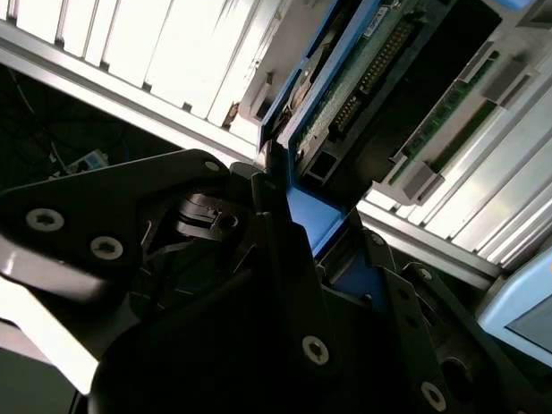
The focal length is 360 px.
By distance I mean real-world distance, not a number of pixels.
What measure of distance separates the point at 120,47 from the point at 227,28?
96mm

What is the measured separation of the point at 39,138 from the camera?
1210 mm

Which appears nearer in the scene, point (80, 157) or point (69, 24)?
point (69, 24)

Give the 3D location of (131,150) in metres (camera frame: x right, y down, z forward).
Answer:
(-0.510, -0.200, 1.239)

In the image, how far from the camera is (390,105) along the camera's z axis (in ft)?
0.390

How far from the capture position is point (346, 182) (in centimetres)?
13.2

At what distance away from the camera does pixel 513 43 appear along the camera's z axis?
0.290 meters

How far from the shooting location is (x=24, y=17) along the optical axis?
290mm

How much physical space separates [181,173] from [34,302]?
4.8 centimetres

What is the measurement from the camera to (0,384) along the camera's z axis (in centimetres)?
129.0

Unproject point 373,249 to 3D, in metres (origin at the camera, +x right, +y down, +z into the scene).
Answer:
(0.033, 0.014, 0.119)

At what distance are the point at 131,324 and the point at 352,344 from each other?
0.047 m

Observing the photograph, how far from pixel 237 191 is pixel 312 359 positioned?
6.5 cm

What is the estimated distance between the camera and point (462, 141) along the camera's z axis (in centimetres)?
32.5

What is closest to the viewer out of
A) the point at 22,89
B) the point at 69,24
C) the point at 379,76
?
the point at 379,76

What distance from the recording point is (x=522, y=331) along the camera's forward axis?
0.435 m

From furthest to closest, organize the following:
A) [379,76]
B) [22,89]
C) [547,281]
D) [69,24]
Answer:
1. [22,89]
2. [547,281]
3. [69,24]
4. [379,76]

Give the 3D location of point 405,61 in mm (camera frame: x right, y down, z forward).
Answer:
(41, -47, 113)

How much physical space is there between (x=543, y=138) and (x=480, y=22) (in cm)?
31.4

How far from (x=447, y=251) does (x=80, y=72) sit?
0.428 metres

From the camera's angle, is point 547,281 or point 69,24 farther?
point 547,281

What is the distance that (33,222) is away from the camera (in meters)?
0.064

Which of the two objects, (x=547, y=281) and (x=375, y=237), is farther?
(x=547, y=281)
